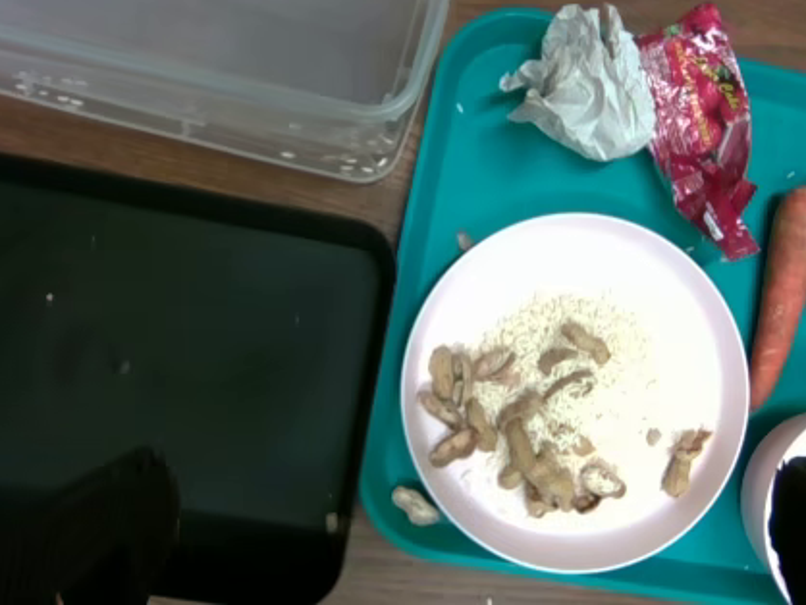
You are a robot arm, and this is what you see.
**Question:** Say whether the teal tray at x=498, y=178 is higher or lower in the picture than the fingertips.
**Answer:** higher

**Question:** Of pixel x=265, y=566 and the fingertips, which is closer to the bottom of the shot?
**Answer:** pixel x=265, y=566

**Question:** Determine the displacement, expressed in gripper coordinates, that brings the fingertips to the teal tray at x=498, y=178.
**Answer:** right: 1.2 centimetres, down: 4.3 centimetres and forward: 26.9 centimetres

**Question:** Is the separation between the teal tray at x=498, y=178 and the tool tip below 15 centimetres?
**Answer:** nope

